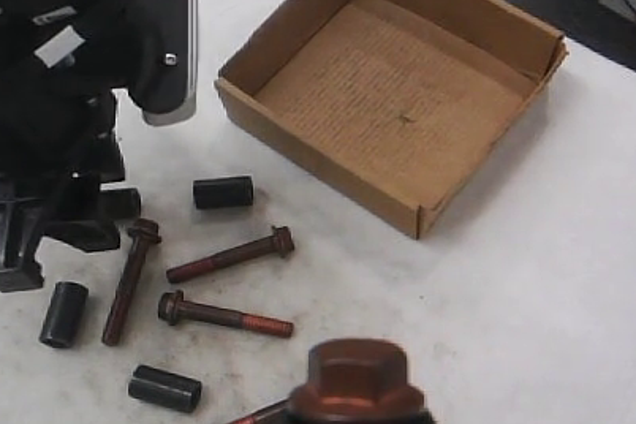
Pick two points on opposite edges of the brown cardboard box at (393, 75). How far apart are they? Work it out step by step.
Actual size ≈ 16.1 cm
Edges: (283, 3), (495, 142)
Apparent size = √((495 - 283)² + (142 - 3)²) = 254 px
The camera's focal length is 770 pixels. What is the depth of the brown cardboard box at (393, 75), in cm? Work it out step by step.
Depth = focal length · actual size / apparent size = 770 · 16.1 / 254 = 48.8 cm
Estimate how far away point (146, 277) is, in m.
0.453
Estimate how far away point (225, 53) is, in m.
0.525
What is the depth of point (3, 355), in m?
0.433
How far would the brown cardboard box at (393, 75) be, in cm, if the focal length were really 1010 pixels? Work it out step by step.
Depth = focal length · actual size / apparent size = 1010 · 16.1 / 254 = 64.0 cm
